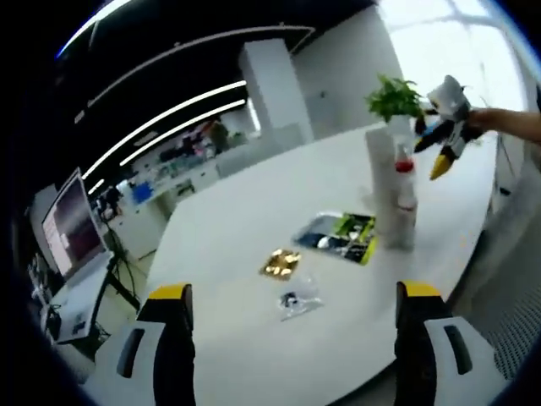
[INFO] farther from viewpoint pixel (235, 133) vs pixel (304, 272): Pixel (235, 133).
[INFO] Distance (pixel (379, 222), pixel (304, 272)): 14.1 cm.
[INFO] pixel (322, 98) depth estimate: 283.1 cm.
[INFO] pixel (179, 108) z-depth: 364.1 cm.
[INFO] depth diff pixel (304, 221) - pixel (426, 248): 18.4 cm.
[INFO] pixel (379, 222) depth (from camera): 24.2 cm.
[INFO] true distance pixel (179, 108) to pixel (304, 221): 517.3 cm.
